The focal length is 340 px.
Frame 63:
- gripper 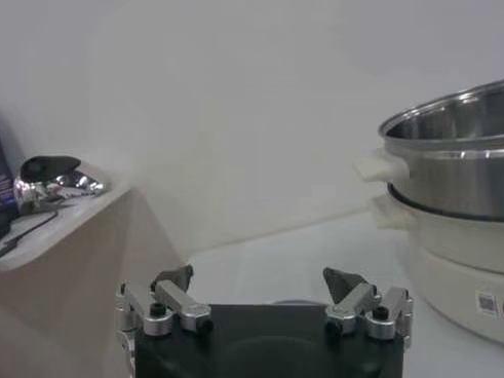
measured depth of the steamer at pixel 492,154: 10.7 inches
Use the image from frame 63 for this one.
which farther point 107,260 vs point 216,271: point 107,260
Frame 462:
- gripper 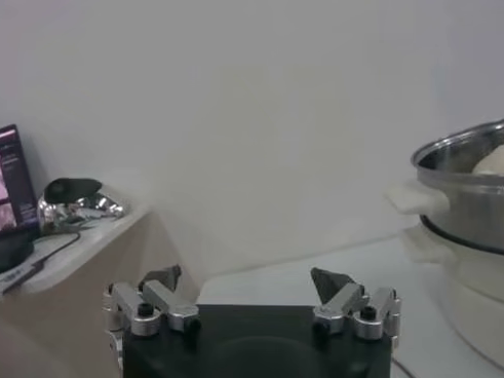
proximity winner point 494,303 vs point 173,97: point 494,303
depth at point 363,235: 29.5 inches
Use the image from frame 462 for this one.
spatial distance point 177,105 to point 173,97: 0.6 inches
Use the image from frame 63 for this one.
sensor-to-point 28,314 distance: 34.8 inches
